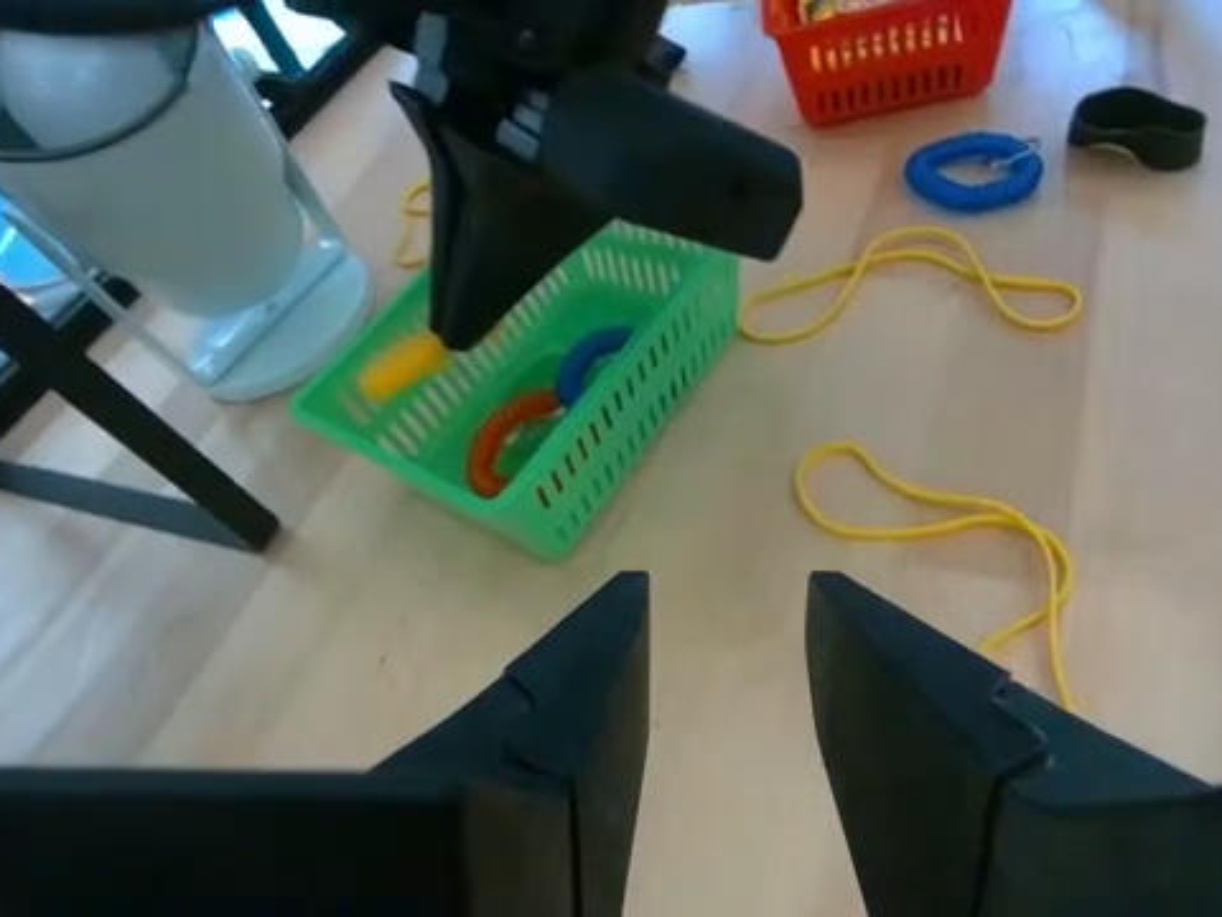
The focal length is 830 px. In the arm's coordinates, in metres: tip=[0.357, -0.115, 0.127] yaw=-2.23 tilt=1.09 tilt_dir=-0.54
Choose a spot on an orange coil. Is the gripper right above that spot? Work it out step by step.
Orange coil: at (535, 406)
Spot straight below the gripper: (812, 884)
Gap right in the image ~ -0.082 m
Gap up in the image ~ 0.168 m
Image right, in the arm's axes = (cos(yaw), sin(yaw)) = (cos(-2.23), sin(-2.23)) = (-0.612, -0.790)
Image up, in the arm's axes = (-sin(yaw), cos(yaw)) = (0.790, -0.612)
Move = gap right * image right + gap up * image up = -0.082 * (-0.612, -0.790) + 0.168 * (0.790, -0.612) = (0.183, -0.038) m
Goal = tip + move = (0.357, -0.115) + (0.183, -0.038) = (0.540, -0.153) m
Distance to move = sqrt(0.183**2 + (-0.038)**2) = 0.187 m
Lined up (within 0.02 m)? 0.187 >= 0.02, so no
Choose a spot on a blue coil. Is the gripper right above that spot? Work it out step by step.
Blue coil: at (1001, 151)
Spot straight below the gripper: (812, 884)
Gap right in the image ~ 0.120 m
Gap up in the image ~ 0.281 m
Image right, in the arm's axes = (cos(yaw), sin(yaw)) = (cos(-2.23), sin(-2.23)) = (-0.612, -0.790)
Image up, in the arm's axes = (-sin(yaw), cos(yaw)) = (0.790, -0.612)
Move = gap right * image right + gap up * image up = 0.120 * (-0.612, -0.790) + 0.281 * (0.790, -0.612) = (0.149, -0.267) m
Goal = tip + move = (0.357, -0.115) + (0.149, -0.267) = (0.506, -0.382) m
Distance to move = sqrt(0.149**2 + (-0.267)**2) = 0.306 m
Lined up (within 0.02 m)? 0.306 >= 0.02, so no
